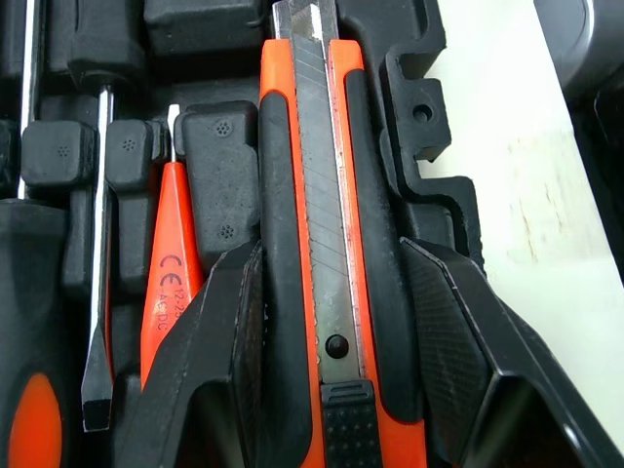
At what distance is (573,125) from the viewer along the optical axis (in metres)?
0.148

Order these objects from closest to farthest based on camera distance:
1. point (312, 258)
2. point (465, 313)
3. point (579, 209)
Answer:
point (465, 313) → point (312, 258) → point (579, 209)

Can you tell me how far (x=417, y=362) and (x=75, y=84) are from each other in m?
0.117

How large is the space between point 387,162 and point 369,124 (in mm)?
11

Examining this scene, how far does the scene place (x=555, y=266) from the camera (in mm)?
137

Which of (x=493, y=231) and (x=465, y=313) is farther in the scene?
(x=493, y=231)

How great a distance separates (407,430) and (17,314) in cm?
8.7

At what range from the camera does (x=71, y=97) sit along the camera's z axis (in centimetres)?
11.6

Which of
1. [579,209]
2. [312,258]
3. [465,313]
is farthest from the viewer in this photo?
[579,209]

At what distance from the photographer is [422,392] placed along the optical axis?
0.262ft

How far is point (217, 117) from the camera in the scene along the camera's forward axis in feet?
0.342

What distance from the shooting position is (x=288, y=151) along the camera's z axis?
0.098m

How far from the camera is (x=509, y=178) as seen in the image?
5.66 inches

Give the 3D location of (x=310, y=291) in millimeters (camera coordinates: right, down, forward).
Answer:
(-1, 13, 85)

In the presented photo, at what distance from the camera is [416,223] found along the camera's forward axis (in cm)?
10.3

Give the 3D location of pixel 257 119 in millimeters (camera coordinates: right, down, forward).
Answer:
(-15, -31, 108)

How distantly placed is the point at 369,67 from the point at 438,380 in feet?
0.272

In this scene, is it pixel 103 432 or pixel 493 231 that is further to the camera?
pixel 493 231

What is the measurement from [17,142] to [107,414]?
76mm

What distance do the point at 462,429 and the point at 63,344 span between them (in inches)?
3.51

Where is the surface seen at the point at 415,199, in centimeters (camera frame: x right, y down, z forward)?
(2.7, -0.9, 10.3)

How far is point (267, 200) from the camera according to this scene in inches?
3.79

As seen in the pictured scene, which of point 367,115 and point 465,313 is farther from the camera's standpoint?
point 367,115
